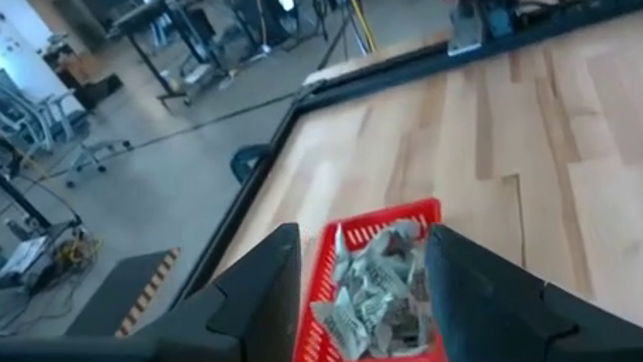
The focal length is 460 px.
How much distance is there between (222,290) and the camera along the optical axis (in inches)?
2.83

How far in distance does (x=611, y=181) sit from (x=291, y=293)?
0.397 m

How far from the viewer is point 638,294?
1.015ft

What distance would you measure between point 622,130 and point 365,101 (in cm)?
38.8

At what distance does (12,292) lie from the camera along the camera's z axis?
2926mm

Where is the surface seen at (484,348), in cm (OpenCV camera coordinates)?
(2.7, 2.8, 7.6)

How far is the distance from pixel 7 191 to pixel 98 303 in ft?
4.457

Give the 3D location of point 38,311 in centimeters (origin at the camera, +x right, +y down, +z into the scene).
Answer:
(-160.4, 74.0, 260.6)

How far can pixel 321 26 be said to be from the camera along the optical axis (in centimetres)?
414.6

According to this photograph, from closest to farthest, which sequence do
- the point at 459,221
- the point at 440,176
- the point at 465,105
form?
the point at 459,221, the point at 440,176, the point at 465,105

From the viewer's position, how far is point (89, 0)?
4441 millimetres

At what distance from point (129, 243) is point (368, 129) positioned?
2.439m

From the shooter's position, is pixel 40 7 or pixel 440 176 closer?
pixel 440 176

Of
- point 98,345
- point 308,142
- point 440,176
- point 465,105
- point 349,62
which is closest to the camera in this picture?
point 98,345

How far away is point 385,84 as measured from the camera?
74.1 cm

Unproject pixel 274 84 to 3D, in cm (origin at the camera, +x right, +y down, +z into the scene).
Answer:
(-38.3, -79.9, 374.2)

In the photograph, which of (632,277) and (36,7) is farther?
(36,7)

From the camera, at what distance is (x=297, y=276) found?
95 millimetres

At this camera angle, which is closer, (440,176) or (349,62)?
(440,176)

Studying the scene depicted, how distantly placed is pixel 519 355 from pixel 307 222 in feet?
1.619

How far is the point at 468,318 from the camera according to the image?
0.268 feet

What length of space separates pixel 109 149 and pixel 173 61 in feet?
3.490

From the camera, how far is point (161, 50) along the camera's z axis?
454.1cm
